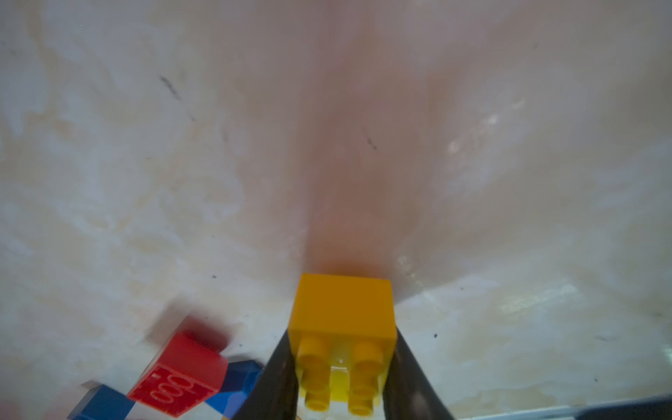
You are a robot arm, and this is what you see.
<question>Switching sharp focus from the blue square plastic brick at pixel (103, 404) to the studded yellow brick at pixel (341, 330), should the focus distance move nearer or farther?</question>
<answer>Nearer</answer>
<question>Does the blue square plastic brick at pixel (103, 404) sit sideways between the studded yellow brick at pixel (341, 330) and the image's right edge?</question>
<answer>No</answer>
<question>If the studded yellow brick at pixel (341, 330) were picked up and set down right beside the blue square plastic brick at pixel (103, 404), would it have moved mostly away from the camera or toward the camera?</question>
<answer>Away from the camera</answer>
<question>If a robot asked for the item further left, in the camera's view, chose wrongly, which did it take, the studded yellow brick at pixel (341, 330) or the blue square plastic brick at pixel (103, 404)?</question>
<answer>The studded yellow brick</answer>
